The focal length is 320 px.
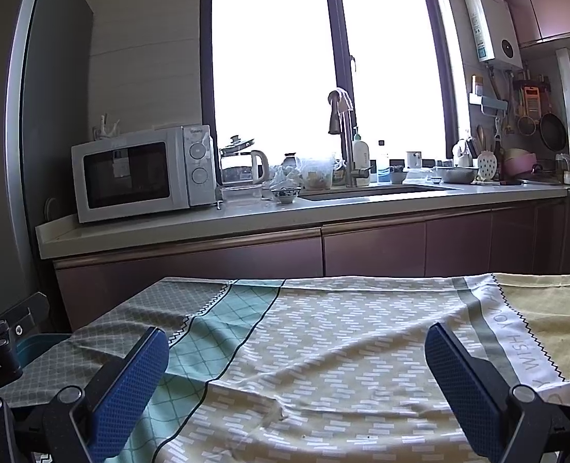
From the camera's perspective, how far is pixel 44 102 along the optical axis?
0.681 m

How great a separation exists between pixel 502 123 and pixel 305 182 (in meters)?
1.351

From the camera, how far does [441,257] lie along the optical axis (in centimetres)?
92.7

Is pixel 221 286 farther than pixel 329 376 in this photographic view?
Yes

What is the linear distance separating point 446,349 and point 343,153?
4.339ft

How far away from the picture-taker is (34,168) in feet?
2.124

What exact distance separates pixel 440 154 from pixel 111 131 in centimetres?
170.6

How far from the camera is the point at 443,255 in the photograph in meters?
0.928

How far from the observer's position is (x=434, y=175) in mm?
1429

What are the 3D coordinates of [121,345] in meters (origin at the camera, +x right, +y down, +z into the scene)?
(-0.206, 0.141, 0.341)

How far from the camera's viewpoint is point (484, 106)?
1.455 metres

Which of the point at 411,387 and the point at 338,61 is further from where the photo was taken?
the point at 338,61

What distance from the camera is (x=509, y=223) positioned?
101.3cm

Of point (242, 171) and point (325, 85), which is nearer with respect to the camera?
point (242, 171)

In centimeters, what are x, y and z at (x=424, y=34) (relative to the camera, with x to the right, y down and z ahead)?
(84.4, -122.1, 153.8)

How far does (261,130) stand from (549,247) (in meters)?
1.506

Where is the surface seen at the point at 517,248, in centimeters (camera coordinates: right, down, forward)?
(96.0, 6.3, 105.4)

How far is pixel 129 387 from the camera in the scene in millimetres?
79

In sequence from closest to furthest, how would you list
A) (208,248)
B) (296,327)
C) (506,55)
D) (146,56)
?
(296,327) < (208,248) < (146,56) < (506,55)

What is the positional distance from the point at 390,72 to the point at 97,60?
1.471 m

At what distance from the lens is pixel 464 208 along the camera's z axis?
3.043 ft

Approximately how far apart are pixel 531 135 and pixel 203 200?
6.631ft

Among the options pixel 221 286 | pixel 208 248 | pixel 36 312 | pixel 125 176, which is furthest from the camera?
pixel 125 176
